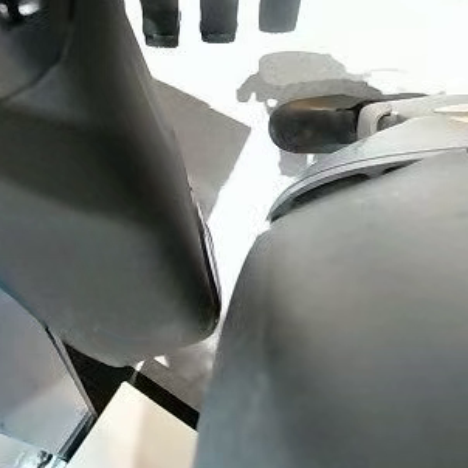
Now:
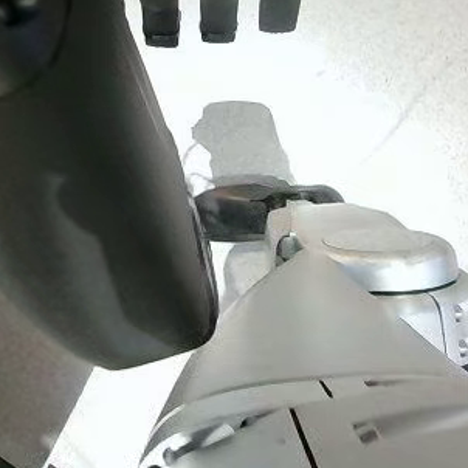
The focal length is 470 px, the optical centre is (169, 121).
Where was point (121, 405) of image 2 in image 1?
hidden
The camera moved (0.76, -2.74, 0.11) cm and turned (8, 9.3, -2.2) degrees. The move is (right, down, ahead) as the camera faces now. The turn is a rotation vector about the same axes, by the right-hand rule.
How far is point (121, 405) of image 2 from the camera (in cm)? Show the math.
In image 1: hidden, so can't triangulate
Estimated depth ≈ 66.0 cm
